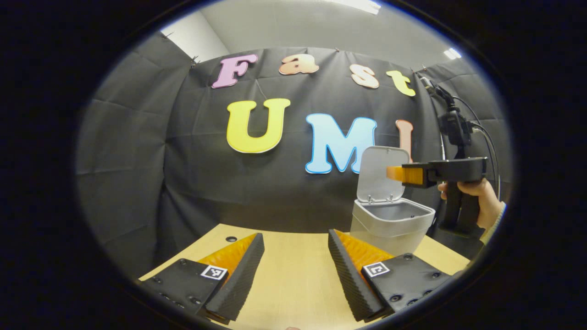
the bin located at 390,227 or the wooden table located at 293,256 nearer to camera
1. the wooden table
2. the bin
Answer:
2
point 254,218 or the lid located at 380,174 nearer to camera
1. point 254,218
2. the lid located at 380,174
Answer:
2
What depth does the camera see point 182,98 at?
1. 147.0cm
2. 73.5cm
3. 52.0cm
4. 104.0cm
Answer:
2
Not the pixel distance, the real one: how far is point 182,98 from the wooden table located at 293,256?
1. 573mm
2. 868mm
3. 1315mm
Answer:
3
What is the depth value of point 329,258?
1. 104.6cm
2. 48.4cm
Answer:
2
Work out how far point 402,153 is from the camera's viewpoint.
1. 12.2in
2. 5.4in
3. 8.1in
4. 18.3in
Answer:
4
